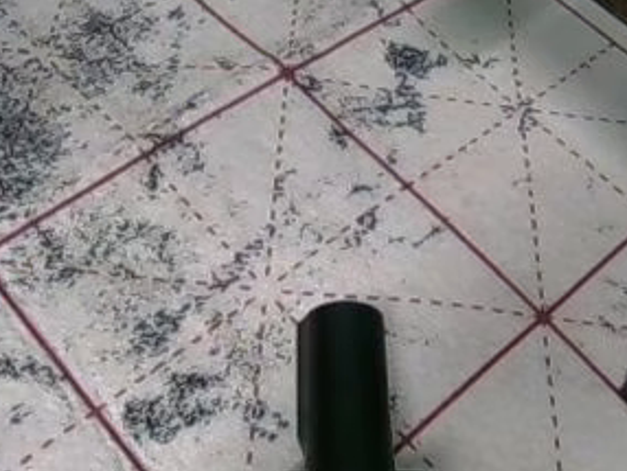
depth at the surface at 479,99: 10.2 inches
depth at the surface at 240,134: 9.5 inches
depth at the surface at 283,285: 8.6 inches
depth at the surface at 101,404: 7.7 inches
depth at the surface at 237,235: 8.8 inches
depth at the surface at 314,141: 9.6 inches
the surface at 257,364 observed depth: 8.1 inches
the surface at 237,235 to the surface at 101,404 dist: 2.2 inches
